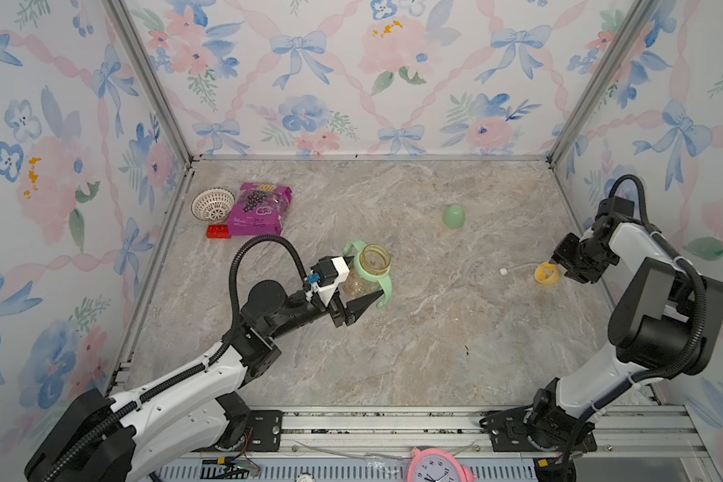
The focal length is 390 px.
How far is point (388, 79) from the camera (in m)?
1.062
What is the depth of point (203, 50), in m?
0.990
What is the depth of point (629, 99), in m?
0.954
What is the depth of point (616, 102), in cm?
100.0
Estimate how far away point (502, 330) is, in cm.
89.2
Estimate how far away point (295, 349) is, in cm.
86.1
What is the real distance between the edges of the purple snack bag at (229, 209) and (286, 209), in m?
0.150
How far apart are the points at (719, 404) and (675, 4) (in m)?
0.800
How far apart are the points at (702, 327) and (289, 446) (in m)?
0.688
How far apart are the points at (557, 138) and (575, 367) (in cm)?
69.1
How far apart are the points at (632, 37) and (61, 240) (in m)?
1.319
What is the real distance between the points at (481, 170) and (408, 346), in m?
0.619
